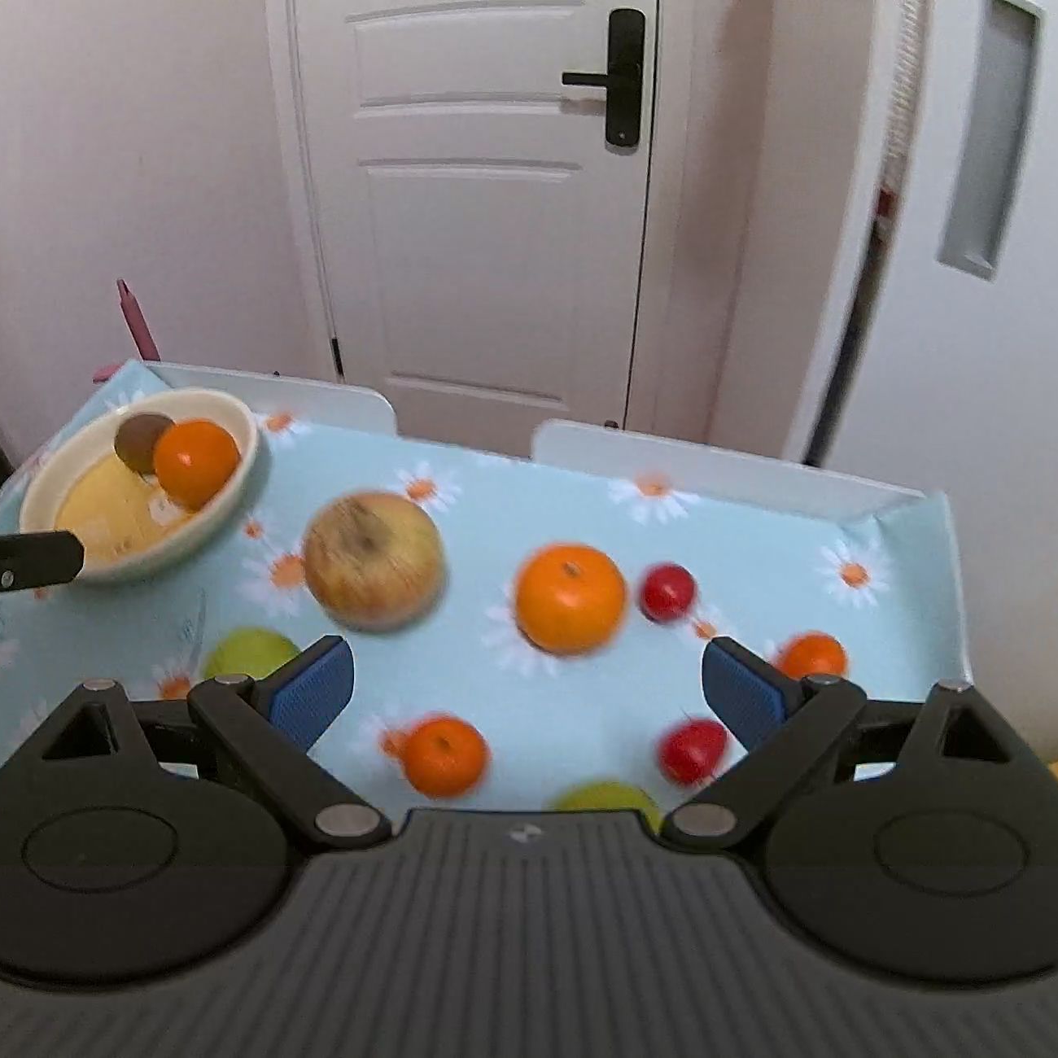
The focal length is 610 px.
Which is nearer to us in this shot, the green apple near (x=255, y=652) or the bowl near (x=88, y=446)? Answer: The closer one is the green apple.
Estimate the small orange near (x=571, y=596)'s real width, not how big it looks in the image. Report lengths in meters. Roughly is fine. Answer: Around 0.06 meters, I'd say.
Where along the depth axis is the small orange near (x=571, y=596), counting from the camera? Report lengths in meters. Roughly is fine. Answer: I'd estimate 0.29 meters.
